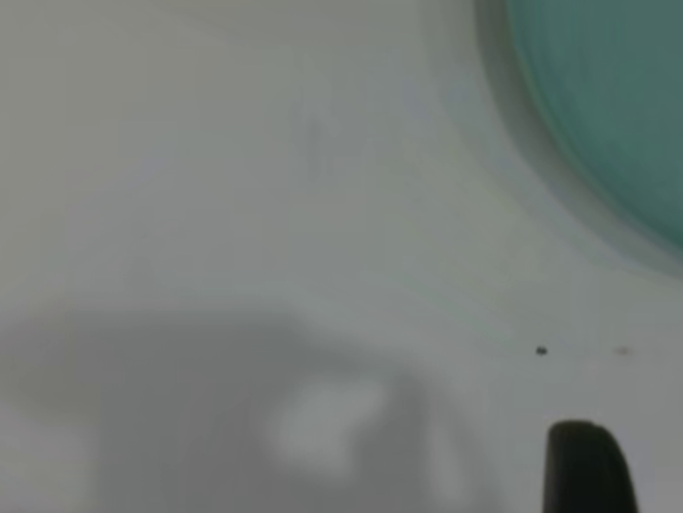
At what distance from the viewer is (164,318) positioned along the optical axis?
341 millimetres

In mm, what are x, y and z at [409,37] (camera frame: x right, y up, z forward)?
(23, 74, 361)

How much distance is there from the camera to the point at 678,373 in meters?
0.36

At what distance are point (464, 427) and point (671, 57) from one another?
14.8 centimetres

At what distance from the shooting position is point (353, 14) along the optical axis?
0.36m

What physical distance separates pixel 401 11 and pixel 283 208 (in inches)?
3.09

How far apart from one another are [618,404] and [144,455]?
15.4 cm

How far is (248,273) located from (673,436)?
151mm

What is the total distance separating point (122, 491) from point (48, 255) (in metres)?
0.08

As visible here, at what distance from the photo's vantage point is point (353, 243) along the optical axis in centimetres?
35.1

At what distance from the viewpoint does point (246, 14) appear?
0.36 meters

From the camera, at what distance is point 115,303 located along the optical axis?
1.116 ft

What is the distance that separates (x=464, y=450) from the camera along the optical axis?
1.136 feet

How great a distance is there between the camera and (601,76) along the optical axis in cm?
36.6

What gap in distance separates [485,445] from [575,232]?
0.08 metres

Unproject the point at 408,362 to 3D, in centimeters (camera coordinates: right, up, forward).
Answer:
(2.2, -3.5, 34.8)

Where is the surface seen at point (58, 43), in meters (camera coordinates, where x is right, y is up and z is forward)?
(-0.089, 0.068, 0.349)

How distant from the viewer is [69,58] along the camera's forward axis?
0.35 m
